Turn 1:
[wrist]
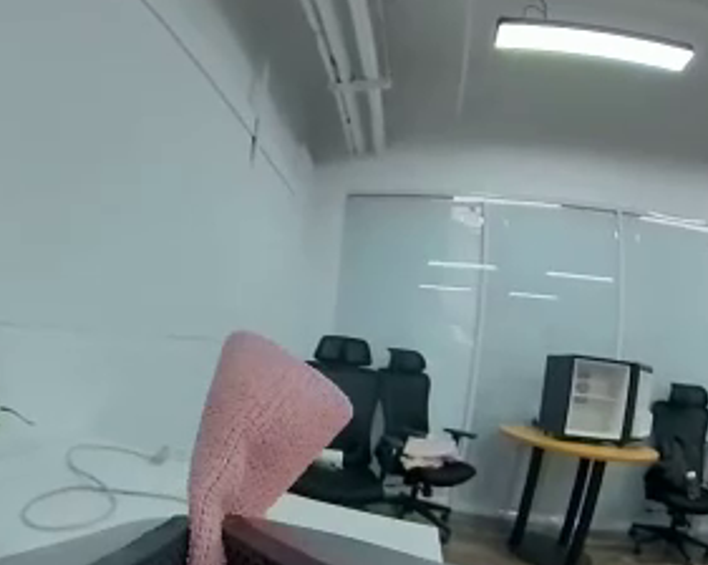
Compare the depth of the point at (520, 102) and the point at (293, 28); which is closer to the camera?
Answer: point at (293, 28)
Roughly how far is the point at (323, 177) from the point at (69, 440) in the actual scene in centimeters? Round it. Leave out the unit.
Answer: 295
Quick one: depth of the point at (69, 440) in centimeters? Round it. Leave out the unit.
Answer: 75
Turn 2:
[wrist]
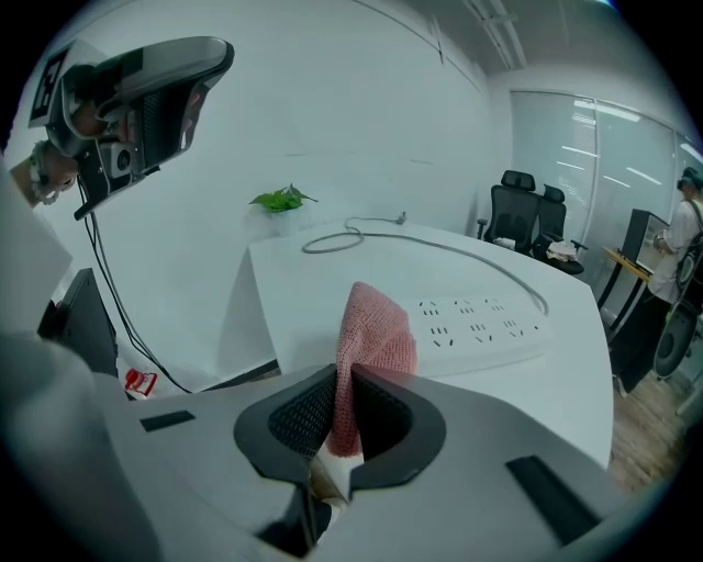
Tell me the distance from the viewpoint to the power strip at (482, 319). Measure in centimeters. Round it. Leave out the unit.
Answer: 15
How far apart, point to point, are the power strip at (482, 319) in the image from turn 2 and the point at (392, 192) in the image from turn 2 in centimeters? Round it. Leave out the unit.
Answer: 95
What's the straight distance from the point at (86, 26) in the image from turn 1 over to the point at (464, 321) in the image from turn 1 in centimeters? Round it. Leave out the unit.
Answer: 296
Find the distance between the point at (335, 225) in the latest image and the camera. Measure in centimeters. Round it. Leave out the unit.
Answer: 69
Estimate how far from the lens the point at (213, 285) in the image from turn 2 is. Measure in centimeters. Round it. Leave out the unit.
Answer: 58
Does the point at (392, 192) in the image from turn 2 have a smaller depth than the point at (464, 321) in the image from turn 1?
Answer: yes
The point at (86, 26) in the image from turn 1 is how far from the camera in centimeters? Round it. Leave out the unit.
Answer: 80
